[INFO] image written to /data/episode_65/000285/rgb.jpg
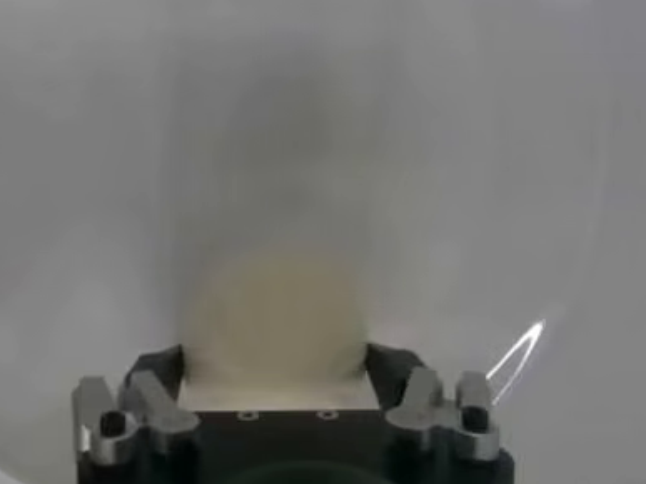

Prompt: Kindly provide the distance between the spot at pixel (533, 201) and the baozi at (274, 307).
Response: In the real scene, the spot at pixel (533, 201) and the baozi at (274, 307) are separated by 13.0 cm, point to point.

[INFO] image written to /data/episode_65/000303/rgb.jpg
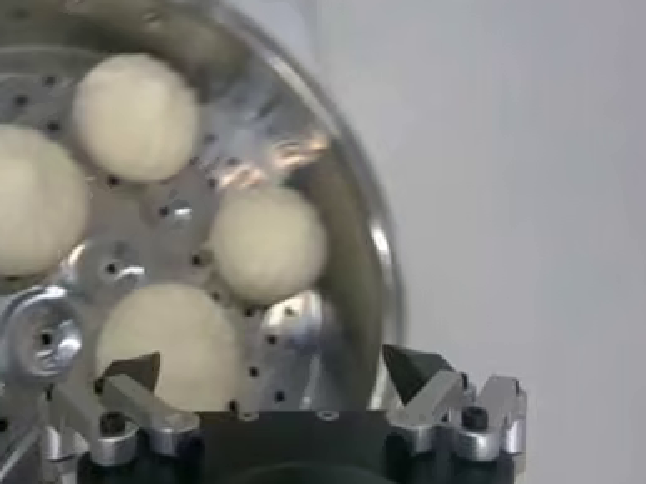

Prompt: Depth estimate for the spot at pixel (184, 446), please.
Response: Looking through the camera, the spot at pixel (184, 446) is about 14.8 cm away.

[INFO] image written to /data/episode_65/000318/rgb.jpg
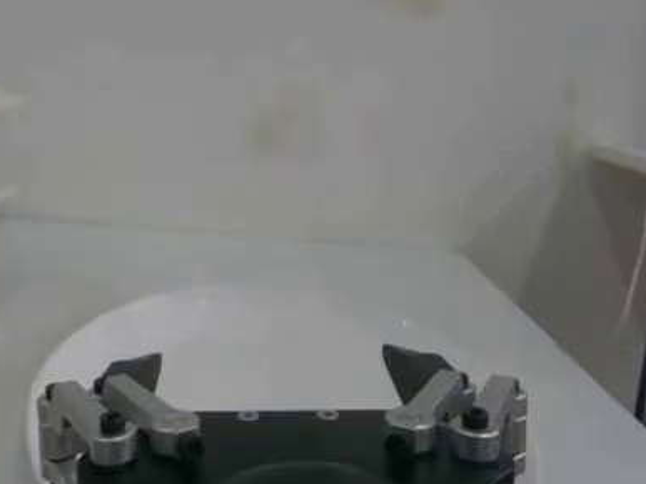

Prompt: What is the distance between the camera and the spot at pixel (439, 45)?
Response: The depth of the spot at pixel (439, 45) is 66.8 cm.

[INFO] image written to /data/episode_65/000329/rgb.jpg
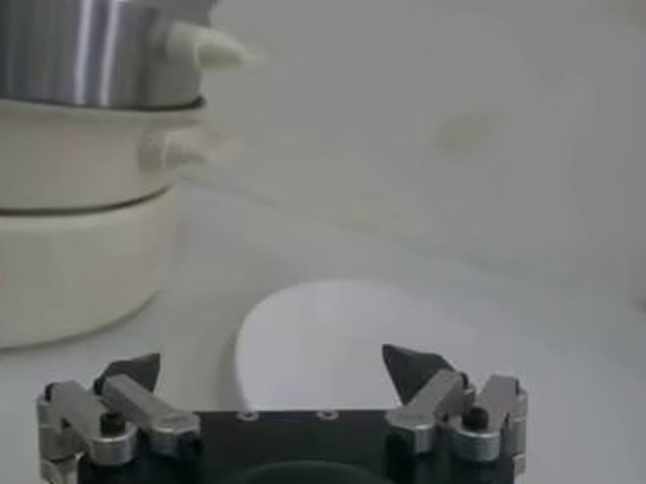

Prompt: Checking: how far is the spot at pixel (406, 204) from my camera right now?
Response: Looking through the camera, the spot at pixel (406, 204) is about 69.8 cm away.

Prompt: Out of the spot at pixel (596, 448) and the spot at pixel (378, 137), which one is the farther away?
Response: Comparing how far the spot at pixel (596, 448) and the spot at pixel (378, 137) are from the camera, the farther is the spot at pixel (378, 137).

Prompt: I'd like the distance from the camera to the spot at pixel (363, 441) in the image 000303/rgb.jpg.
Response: The distance between the lens and the spot at pixel (363, 441) in the image 000303/rgb.jpg is 15.6 cm.

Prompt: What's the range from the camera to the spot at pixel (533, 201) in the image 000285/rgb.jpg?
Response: The range from the camera to the spot at pixel (533, 201) in the image 000285/rgb.jpg is 26.6 cm.

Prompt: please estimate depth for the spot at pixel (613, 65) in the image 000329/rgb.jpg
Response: The estimated depth of the spot at pixel (613, 65) in the image 000329/rgb.jpg from the camera is 63.4 cm.

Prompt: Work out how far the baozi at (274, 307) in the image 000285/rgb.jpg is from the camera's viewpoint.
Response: The camera sees the baozi at (274, 307) in the image 000285/rgb.jpg at a depth of 22.9 cm.

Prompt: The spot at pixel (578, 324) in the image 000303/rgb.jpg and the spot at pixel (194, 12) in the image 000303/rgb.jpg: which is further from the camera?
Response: Between the spot at pixel (578, 324) in the image 000303/rgb.jpg and the spot at pixel (194, 12) in the image 000303/rgb.jpg, the one lying at greater depth is the spot at pixel (578, 324) in the image 000303/rgb.jpg.

